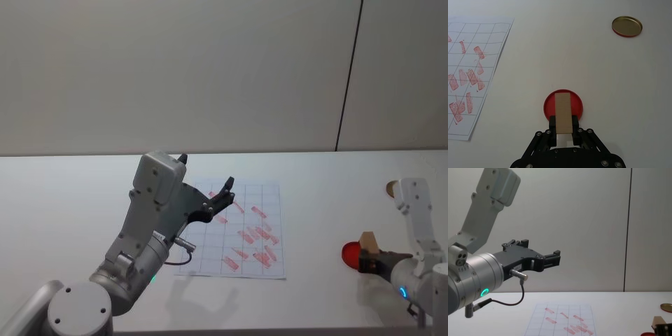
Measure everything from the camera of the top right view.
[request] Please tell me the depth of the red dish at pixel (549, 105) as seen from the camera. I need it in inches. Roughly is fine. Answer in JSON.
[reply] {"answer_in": 9}
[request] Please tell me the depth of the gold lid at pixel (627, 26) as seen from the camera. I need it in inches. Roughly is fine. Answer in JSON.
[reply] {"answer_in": 12}
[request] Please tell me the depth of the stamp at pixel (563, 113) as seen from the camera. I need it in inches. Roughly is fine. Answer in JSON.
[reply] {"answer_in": 6}
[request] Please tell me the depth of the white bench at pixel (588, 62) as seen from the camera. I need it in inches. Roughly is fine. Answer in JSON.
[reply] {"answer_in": 10}
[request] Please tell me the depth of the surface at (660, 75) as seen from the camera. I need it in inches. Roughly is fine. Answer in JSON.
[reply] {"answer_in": 10}
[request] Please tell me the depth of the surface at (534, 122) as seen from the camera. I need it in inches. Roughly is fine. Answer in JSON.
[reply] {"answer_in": 9}
